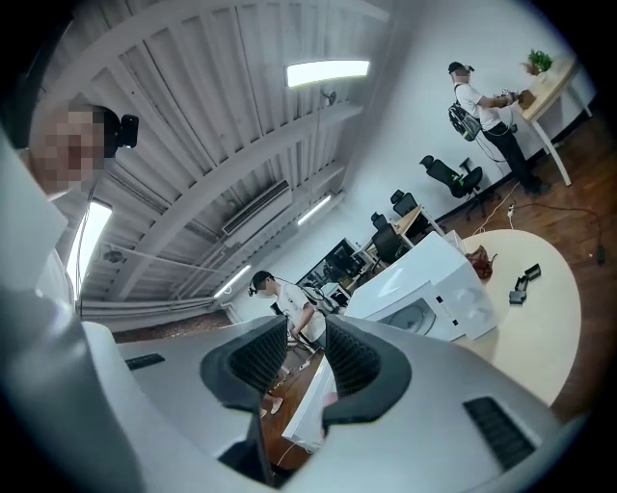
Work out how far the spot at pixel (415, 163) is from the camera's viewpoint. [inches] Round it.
82 in
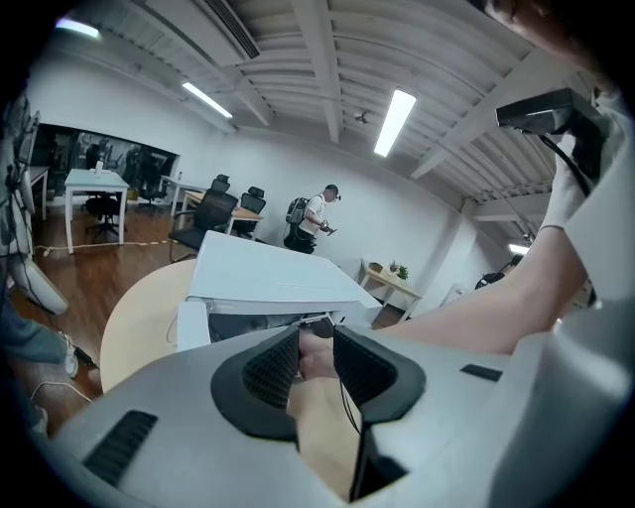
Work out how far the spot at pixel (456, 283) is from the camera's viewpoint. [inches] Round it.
92 in
